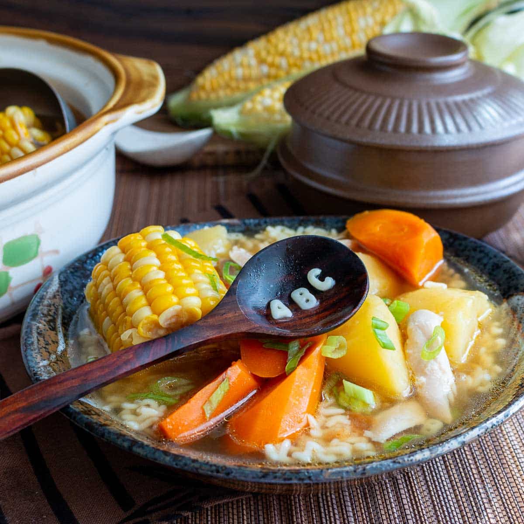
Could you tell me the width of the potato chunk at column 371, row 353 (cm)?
3.7 cm
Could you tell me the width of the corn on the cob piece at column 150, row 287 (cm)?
4.4 cm
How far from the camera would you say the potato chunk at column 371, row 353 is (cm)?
36.5 cm
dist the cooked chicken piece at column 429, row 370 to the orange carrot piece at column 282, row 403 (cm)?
6.5 cm
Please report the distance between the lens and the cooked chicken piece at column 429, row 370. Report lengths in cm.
36.8 cm
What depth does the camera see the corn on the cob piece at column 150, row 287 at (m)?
0.369 m
